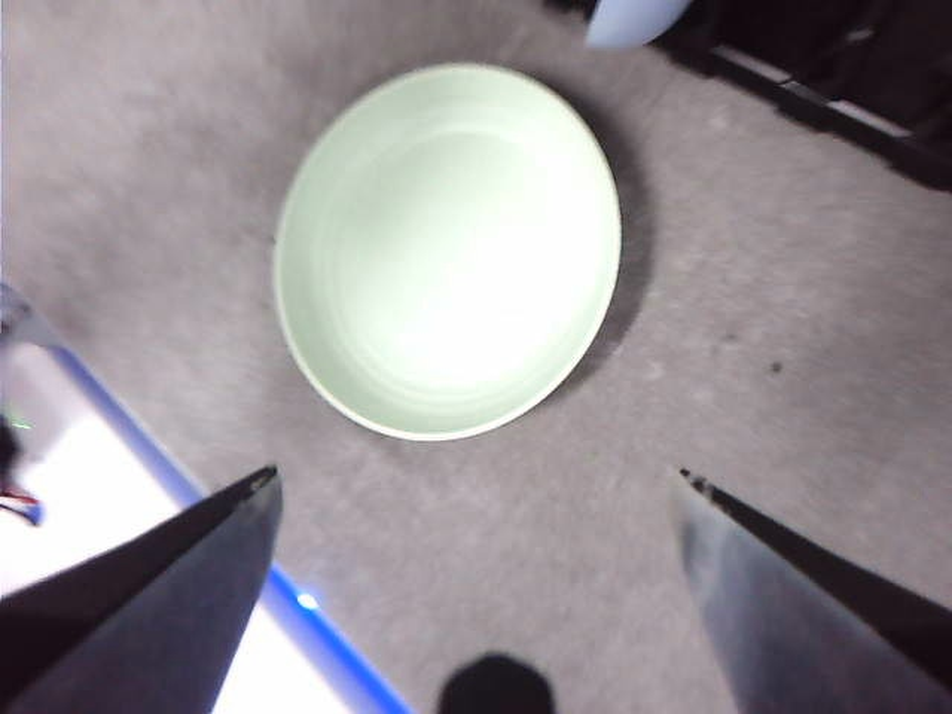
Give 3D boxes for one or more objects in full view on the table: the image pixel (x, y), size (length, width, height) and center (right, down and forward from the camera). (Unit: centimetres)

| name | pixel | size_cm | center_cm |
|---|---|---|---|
| light green plate | [446, 252] | [19.4, 18.6, 2.6] | [-1.8, -5.5, 36.2] |

